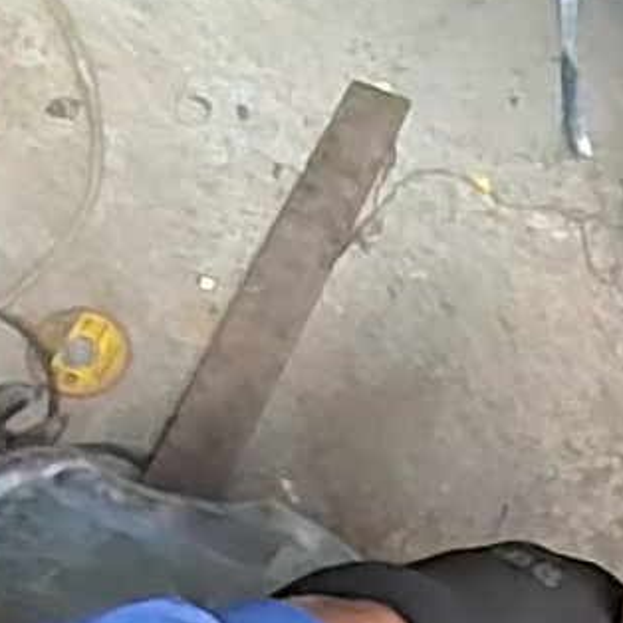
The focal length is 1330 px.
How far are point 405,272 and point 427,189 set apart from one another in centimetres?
8.0

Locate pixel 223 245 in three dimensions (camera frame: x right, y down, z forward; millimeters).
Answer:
(-64, -48, 968)

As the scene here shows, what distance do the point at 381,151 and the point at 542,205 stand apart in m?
0.127

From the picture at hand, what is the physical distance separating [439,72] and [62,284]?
14.03 inches

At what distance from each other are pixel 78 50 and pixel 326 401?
36.0 centimetres

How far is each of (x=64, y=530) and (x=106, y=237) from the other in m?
0.454

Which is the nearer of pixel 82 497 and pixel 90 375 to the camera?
pixel 82 497

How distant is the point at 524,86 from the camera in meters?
1.078

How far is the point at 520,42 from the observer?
3.615ft

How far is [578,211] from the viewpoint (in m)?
1.013

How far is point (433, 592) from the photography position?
1.224 feet

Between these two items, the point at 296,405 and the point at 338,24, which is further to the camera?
the point at 338,24

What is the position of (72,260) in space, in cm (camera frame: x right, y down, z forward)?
(-17.1, -3.6, 94.6)

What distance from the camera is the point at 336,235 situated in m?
0.974

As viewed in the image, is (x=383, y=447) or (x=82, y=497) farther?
(x=383, y=447)

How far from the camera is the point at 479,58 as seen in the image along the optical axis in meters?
1.091

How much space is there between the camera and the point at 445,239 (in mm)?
993

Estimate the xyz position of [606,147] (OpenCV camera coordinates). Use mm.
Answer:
(226, -125, 1048)

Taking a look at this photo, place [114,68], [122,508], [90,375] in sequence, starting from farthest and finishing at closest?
[114,68]
[90,375]
[122,508]

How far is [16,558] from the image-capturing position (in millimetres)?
523

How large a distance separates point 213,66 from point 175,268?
197mm

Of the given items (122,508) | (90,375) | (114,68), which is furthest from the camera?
(114,68)

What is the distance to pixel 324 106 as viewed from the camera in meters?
1.048
